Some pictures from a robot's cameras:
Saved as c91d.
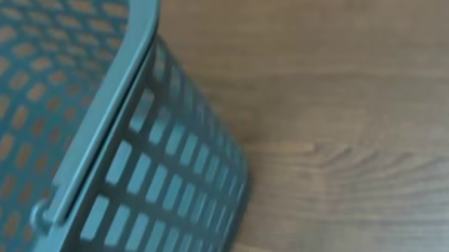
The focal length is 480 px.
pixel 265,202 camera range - 20.2 inches
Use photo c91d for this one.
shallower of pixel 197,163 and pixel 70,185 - pixel 70,185
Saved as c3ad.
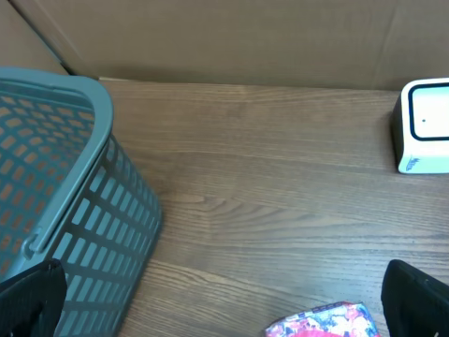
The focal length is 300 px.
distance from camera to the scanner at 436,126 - 17.1 inches
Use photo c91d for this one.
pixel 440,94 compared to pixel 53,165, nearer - pixel 440,94
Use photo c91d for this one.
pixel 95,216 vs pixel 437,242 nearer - pixel 95,216
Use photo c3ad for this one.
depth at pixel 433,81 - 17.5 inches
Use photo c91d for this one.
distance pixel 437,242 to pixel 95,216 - 11.9 inches
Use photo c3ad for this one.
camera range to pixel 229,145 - 22.7 inches
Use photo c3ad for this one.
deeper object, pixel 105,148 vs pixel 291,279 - pixel 291,279
